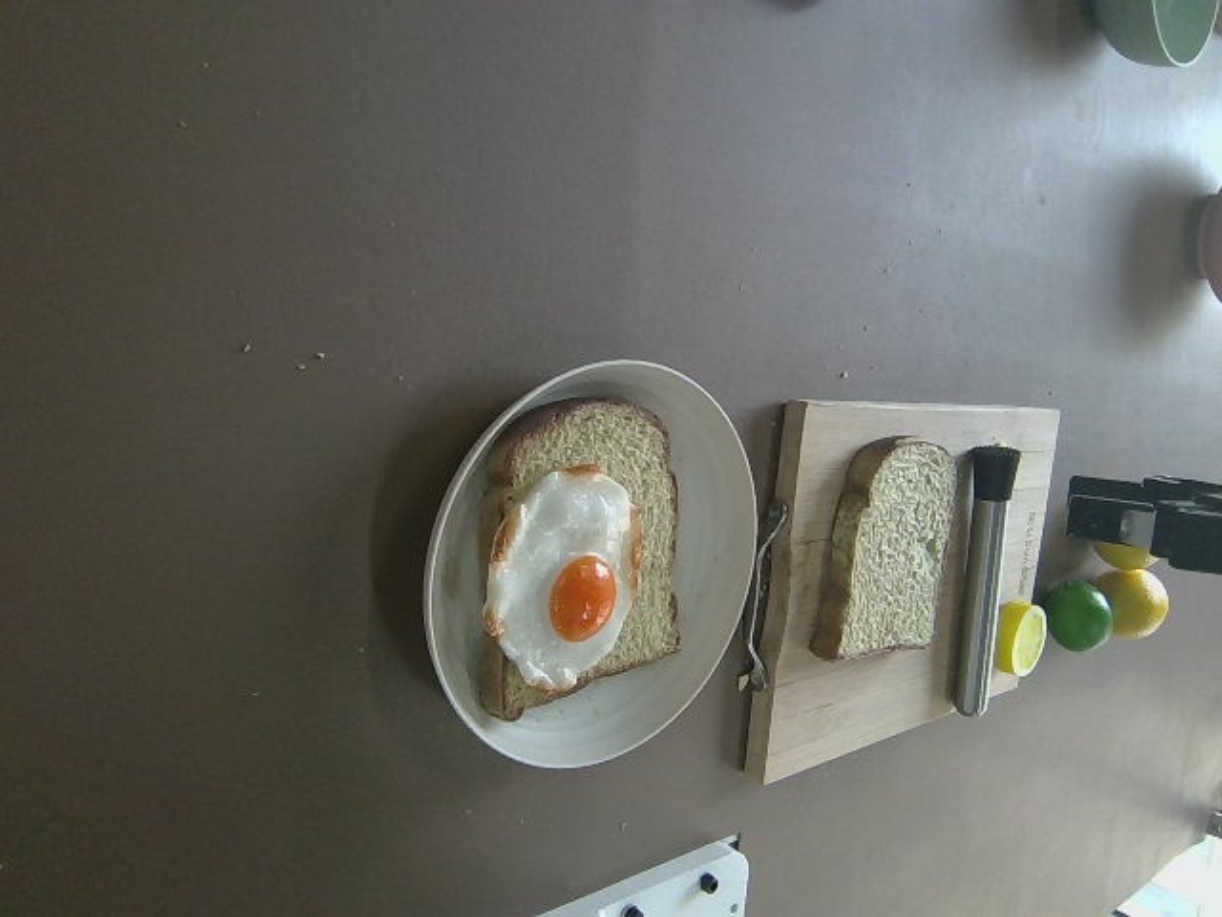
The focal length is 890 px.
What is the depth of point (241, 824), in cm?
35.5
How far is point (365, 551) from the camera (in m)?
0.37
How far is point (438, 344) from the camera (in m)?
0.38
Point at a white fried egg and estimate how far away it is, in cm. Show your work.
Pixel: (566, 545)
Edges: (550, 689), (577, 467)
Span in pixels = √((577 − 550)² + (689 − 467)²) = 224 px
Physical span ≈ 10.3 cm
Depth = focal length × physical span / span in pixels = 890 × 10.3 / 224 = 40.9 cm
